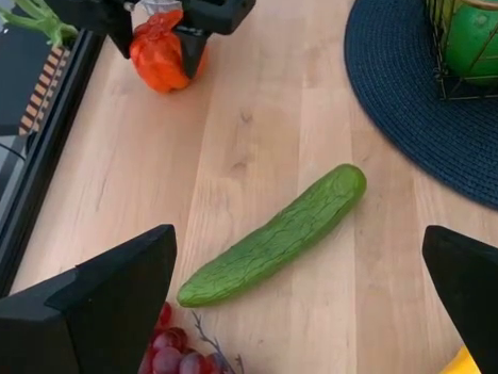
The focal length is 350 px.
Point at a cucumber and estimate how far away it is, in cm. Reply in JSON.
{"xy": [305, 221], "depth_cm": 24.6}
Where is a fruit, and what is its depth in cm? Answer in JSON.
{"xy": [474, 21], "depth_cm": 23.5}
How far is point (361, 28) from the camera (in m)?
0.351
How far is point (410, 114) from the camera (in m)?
0.300
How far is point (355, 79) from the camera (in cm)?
32.7
